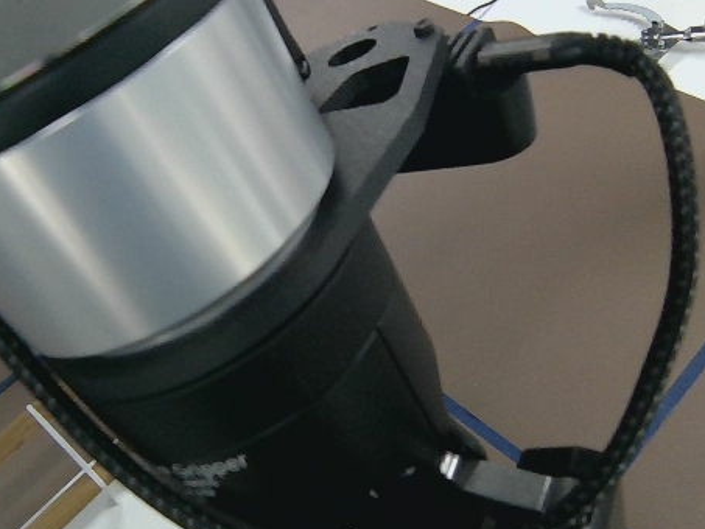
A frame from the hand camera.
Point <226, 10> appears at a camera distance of 0.116 m.
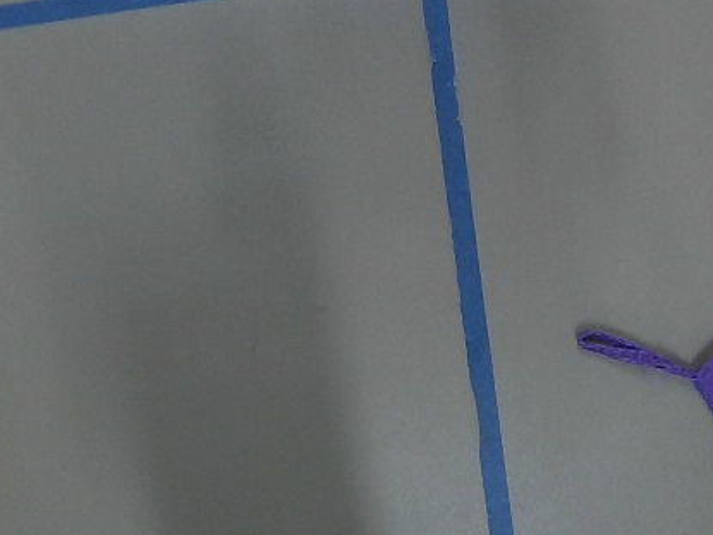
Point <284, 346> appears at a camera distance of 0.336 m.
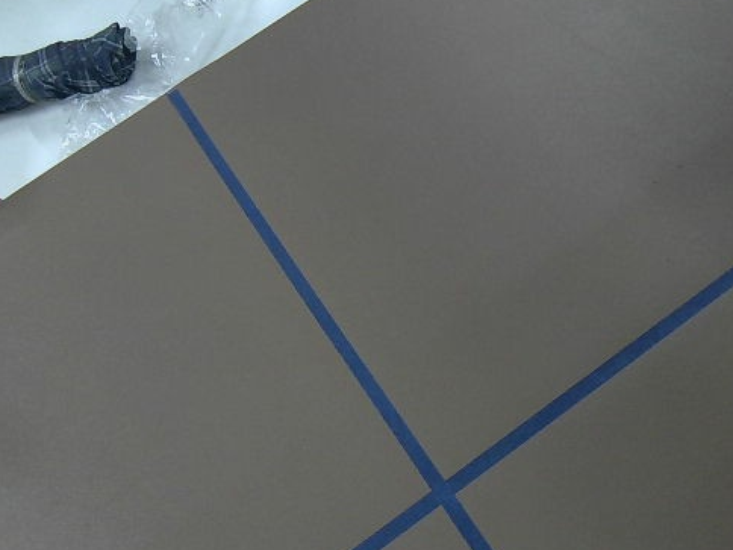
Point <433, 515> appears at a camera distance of 0.421 m.
